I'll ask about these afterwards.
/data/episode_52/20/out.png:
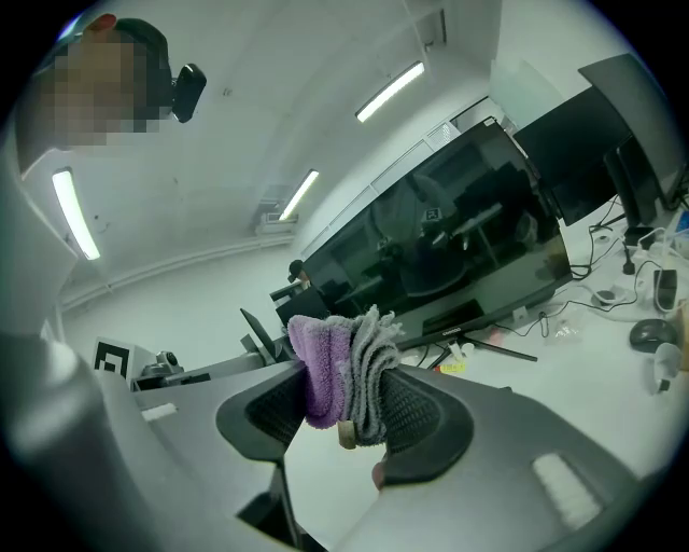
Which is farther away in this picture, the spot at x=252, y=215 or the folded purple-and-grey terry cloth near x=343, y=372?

The spot at x=252, y=215 lies farther out.

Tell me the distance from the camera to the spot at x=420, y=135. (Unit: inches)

78.9 inches from the camera.

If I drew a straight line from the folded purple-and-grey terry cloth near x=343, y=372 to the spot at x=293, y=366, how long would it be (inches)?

It's about 1.2 inches.

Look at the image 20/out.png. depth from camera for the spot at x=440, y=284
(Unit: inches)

About 12.8 inches from the camera.

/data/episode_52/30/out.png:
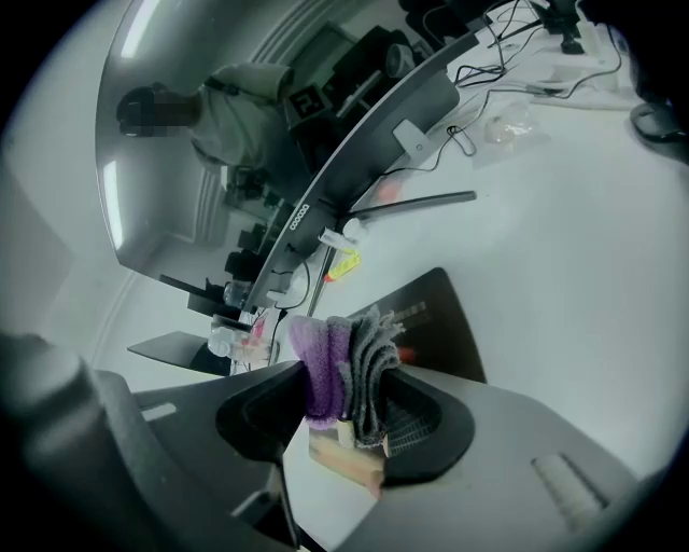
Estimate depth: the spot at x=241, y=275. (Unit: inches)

That's 10.9 inches.

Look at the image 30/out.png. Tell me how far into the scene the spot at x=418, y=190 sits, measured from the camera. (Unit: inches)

Depth: 7.5 inches.

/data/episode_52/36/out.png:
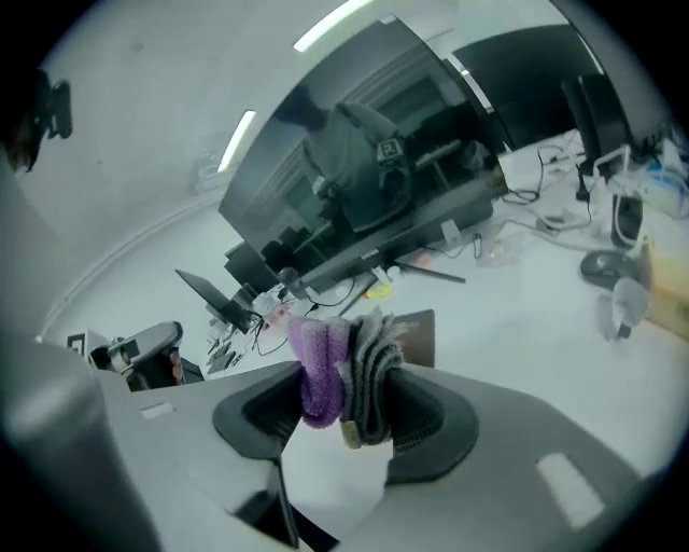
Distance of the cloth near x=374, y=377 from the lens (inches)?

Depth: 3.5 inches.

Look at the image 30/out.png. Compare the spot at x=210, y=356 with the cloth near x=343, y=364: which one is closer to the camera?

Pretty sure it's the cloth near x=343, y=364.

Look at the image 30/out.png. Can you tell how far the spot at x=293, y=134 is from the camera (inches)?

Maybe 5.1 inches.

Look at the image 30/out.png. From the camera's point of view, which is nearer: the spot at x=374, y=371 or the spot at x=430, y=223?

Going with the spot at x=374, y=371.

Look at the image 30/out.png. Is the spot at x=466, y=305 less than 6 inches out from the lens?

Yes.

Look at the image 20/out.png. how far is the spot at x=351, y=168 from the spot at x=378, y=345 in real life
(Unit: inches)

My estimate is 135.3 inches.

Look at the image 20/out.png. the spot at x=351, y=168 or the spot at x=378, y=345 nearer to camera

Going with the spot at x=378, y=345.

